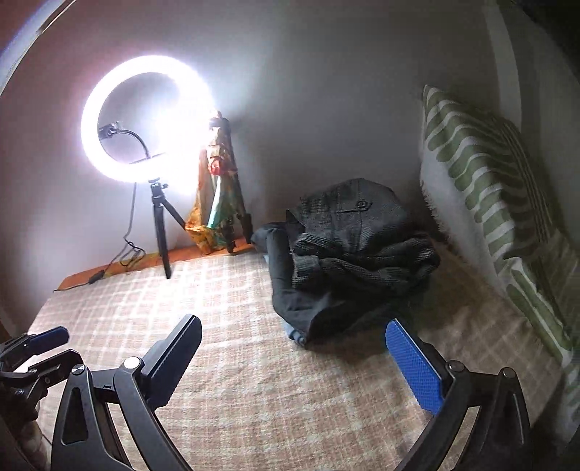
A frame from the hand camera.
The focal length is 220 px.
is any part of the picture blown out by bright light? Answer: yes, the glowing ring light and the area around it are overexposed.
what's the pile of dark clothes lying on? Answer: the checked bedding
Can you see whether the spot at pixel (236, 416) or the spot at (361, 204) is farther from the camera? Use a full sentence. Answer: Comparing the spot at pixel (236, 416) with the spot at (361, 204), the object at greater depth is the spot at (361, 204).
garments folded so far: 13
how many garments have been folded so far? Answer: 13 garments
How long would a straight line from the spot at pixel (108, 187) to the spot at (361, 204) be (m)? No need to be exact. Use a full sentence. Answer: From the spot at pixel (108, 187) to the spot at (361, 204) it is 0.58 m.
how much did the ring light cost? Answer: i can't tell the price of the ring light from a photo.
